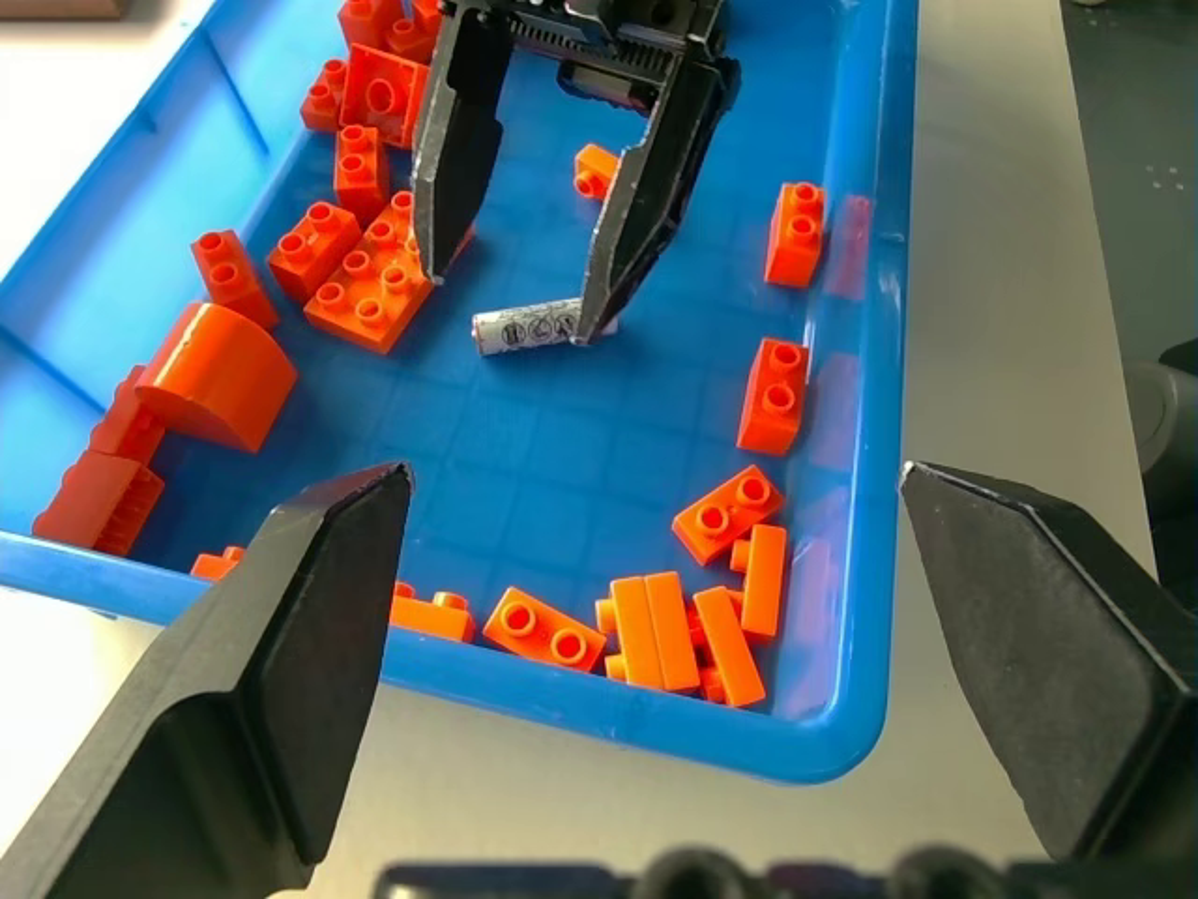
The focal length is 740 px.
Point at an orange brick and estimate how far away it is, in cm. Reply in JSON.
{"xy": [530, 628], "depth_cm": 18.6}
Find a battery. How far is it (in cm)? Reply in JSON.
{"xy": [547, 323], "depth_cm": 22.9}
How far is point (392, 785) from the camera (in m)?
0.184
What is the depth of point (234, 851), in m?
0.062
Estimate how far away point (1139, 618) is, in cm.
6.1
